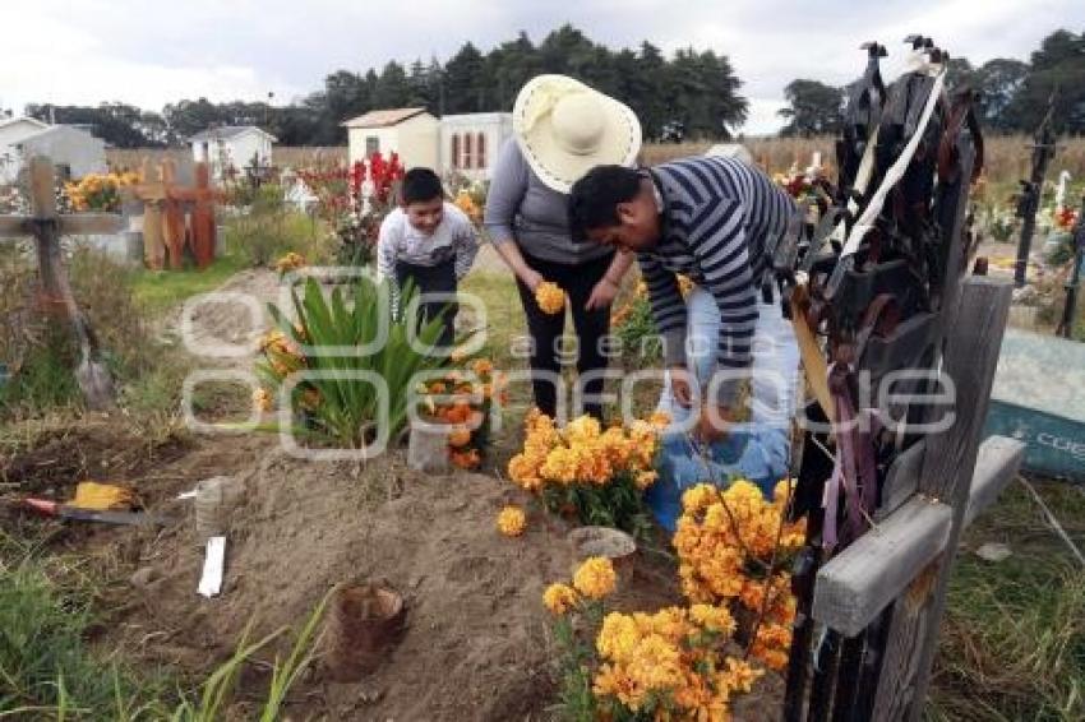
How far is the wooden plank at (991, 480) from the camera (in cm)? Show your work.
Edges: (989, 436), (969, 524)
Physical size: about 19.6 cm
Size in pixels = sqrt((989 - 969)^2 + (524 - 436)^2) = 90 px
Focal length: about 840 px
Depth = focal length * physical size / size in pixels = 840 * 19.6 / 90 = 182.9 cm
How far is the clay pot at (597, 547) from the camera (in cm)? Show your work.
Edges: (566, 540), (633, 558)
Physical size: about 22.3 cm
Size in pixels = sqrt((633 - 566)^2 + (558 - 540)^2) = 69 px
Depth = focal length * physical size / size in pixels = 840 * 22.3 / 69 = 271.5 cm
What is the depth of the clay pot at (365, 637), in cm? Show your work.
Edges: (359, 581), (359, 679)
Physical size: about 28.2 cm
Size in pixels = 679 - 581 = 98 px
Depth = focal length * physical size / size in pixels = 840 * 28.2 / 98 = 241.7 cm
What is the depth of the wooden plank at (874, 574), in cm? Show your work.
Edges: (818, 623), (939, 501)
Physical size: about 25.9 cm
Size in pixels = sqrt((939 - 818)^2 + (623 - 501)^2) = 172 px
Depth = focal length * physical size / size in pixels = 840 * 25.9 / 172 = 126.5 cm
